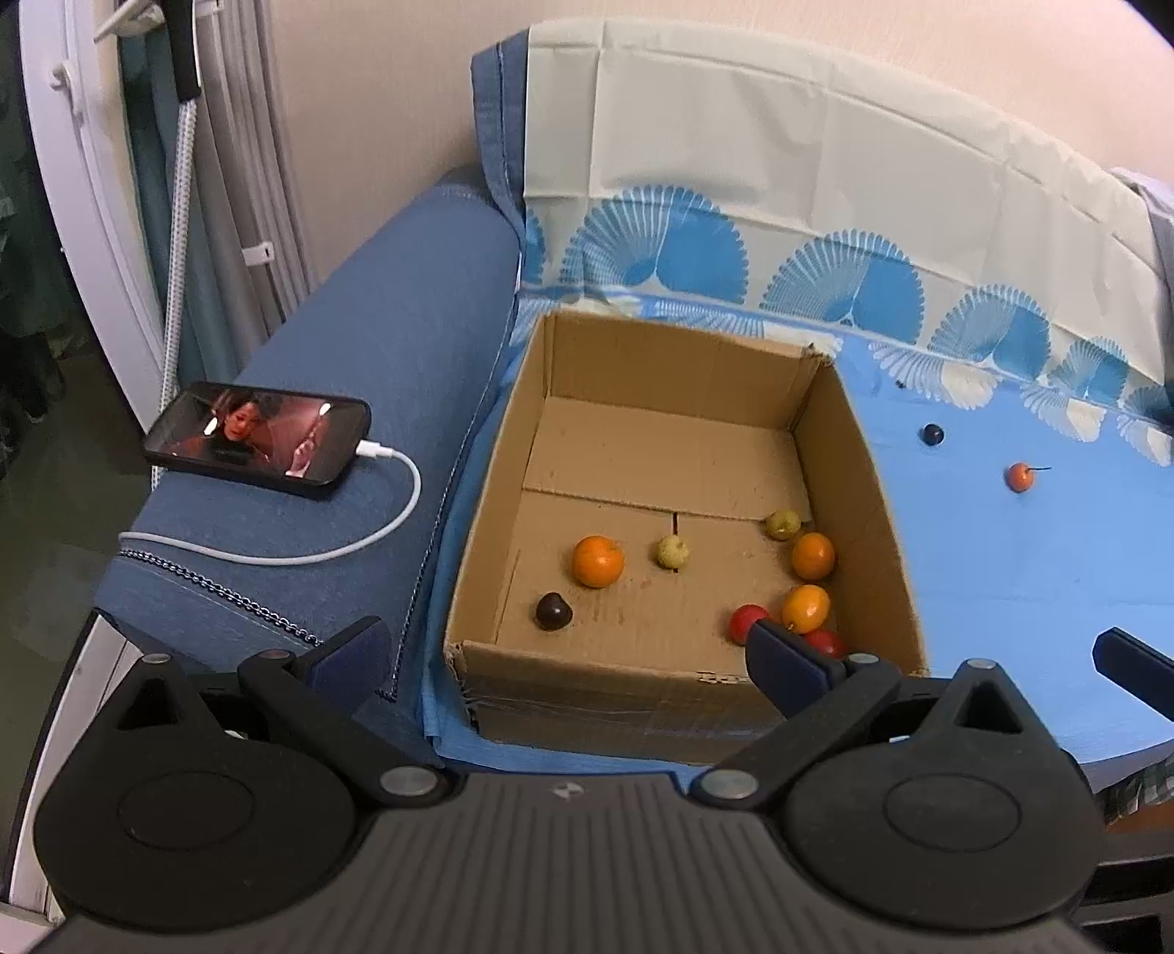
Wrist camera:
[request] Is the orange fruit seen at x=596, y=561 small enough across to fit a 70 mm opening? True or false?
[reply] True
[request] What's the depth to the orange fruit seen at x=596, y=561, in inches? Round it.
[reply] 15 in
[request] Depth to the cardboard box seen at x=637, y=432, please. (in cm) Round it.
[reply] 52 cm
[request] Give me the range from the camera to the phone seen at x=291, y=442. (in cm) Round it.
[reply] 30 cm
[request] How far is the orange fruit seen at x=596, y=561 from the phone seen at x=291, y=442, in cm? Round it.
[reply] 22 cm
